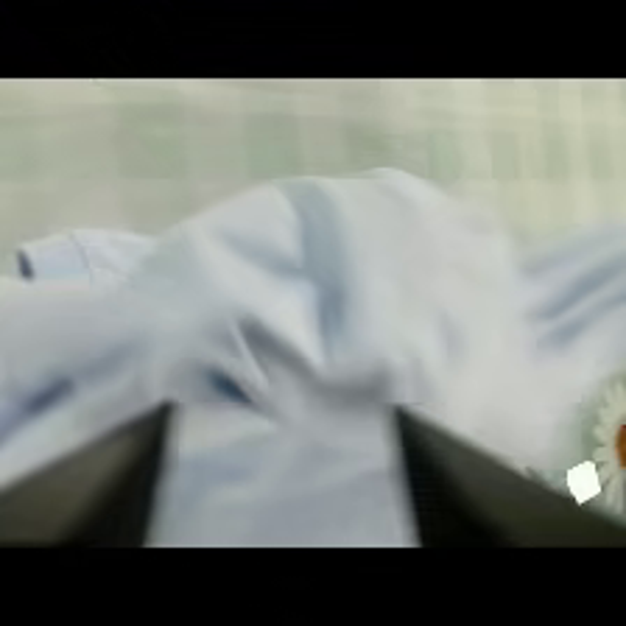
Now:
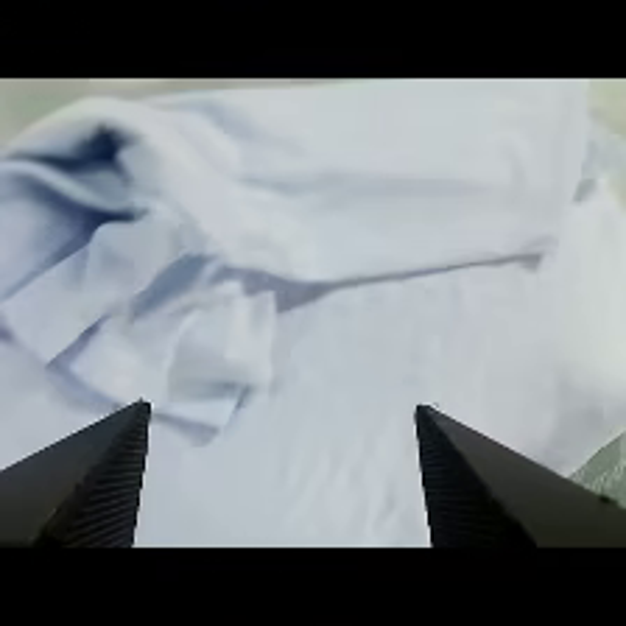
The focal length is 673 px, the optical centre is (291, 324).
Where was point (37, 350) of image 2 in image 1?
out of view
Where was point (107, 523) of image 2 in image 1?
on the gripper
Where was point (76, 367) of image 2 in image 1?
out of view
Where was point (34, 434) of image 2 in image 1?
out of view
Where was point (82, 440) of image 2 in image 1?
on the gripper
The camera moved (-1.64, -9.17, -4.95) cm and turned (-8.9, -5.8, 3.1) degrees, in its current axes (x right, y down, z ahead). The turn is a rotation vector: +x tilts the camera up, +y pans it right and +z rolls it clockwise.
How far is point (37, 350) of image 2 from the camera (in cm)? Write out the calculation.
Match in image 1: out of view, so can't triangulate
Depth by eye ≈ 30.6 cm
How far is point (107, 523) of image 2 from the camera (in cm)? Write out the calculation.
Match in image 1: it moves with the camera, so can't triangulate
Depth by eye ≈ 9.5 cm
